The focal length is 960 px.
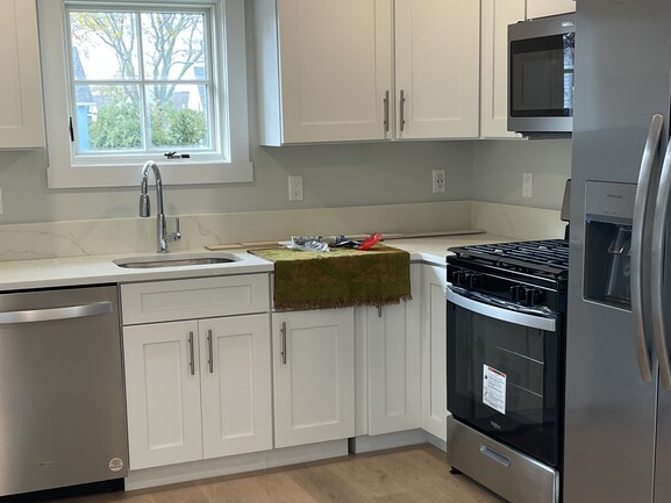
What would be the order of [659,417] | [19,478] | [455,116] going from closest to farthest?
[659,417]
[19,478]
[455,116]

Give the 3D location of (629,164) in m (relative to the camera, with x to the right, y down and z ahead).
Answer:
(0.75, -0.22, 2.49)

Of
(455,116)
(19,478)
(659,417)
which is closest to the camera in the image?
(659,417)

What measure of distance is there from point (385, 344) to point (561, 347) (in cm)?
106

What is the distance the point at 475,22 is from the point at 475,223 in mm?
1113

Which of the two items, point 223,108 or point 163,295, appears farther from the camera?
point 223,108

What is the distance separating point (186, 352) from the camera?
3666mm

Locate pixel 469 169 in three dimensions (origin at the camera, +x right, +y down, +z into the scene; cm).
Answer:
(66, -41, 482)

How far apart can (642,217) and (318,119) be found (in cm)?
202

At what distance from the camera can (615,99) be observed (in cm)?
253

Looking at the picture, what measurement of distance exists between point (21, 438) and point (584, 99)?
89.5 inches

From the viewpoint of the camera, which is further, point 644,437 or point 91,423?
point 91,423

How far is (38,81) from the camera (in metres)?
3.71

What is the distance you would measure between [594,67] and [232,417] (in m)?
1.99

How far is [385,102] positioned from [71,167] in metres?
1.37

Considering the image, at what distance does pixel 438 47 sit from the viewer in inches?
162

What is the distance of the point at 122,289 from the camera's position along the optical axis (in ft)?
11.6

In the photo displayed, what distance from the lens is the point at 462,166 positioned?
481 cm

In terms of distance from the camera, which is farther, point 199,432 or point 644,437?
point 199,432

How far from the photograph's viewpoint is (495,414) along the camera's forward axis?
3.47 m

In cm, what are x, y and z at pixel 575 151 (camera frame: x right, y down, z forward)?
(66, -28, 270)

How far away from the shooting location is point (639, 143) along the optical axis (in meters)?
2.46

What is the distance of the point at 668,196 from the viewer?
2.30 metres
